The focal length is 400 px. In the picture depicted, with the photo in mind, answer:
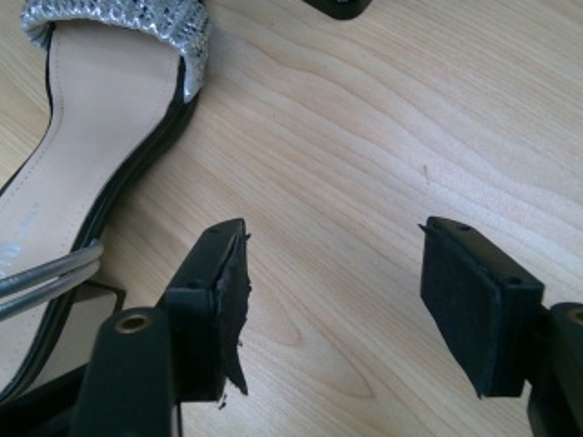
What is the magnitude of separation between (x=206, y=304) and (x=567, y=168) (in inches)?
7.46

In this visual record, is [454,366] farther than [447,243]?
Yes

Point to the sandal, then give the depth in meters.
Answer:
(73, 153), 0.182 meters

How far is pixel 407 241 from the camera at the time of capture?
7.32 inches

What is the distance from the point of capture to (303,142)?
7.96 inches

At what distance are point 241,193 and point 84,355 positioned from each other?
102 mm

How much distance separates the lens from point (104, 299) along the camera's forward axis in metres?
0.183

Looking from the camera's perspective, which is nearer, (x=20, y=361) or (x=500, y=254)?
(x=500, y=254)

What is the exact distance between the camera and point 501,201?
7.26 inches

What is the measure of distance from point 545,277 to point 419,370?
71 mm

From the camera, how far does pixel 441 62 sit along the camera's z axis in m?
0.202

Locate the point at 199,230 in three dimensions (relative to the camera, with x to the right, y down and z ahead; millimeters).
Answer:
(-46, 6, 199)

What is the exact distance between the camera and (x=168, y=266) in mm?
197

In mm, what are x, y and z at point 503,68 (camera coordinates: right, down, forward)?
(108, -77, 198)

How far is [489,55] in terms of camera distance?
200 millimetres

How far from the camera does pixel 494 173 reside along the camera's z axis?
0.615ft

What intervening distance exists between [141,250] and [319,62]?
0.442ft

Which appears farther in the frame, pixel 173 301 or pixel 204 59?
pixel 204 59
